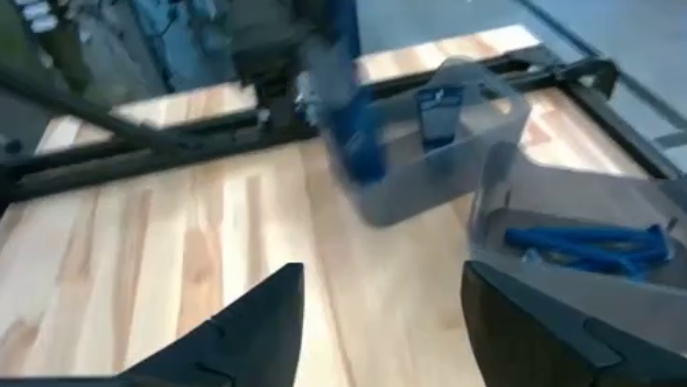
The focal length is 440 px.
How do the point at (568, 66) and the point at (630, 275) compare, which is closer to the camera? the point at (630, 275)
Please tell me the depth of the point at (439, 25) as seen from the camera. about 104.3 inches
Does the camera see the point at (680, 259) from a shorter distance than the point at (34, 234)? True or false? true
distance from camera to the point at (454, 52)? about 27.2 inches
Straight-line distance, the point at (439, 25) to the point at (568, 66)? about 88.6 inches
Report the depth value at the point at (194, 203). about 20.4 inches
